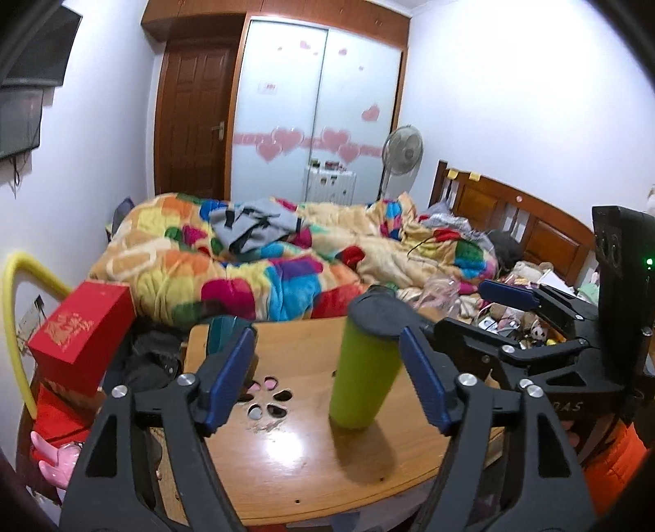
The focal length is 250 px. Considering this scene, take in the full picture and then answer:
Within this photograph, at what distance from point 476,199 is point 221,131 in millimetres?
2457

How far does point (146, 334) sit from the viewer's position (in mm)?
489

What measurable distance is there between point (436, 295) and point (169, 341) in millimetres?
588

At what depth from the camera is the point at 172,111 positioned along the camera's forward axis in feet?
6.298

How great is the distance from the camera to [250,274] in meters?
0.616

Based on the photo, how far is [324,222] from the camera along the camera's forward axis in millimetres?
1175

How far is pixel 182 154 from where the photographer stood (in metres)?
2.196

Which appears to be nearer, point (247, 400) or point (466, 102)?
point (247, 400)

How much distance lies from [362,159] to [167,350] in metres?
2.269

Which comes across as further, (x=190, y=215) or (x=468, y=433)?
(x=190, y=215)

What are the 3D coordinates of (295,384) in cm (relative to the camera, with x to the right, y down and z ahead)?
(-4.5, 16.9, 32.7)

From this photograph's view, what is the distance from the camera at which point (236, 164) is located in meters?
1.952

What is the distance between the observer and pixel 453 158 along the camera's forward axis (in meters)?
1.561

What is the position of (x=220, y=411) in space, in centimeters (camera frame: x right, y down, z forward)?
(-3.5, 4.8, 6.6)

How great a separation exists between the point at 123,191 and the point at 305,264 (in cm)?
205.9

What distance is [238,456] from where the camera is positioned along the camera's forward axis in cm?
21.1

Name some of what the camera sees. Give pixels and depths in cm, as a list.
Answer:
- flower-shaped cut-outs (266,399): 29.5 cm
- cup (364,373): 20.5 cm

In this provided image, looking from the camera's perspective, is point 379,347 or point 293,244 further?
point 293,244
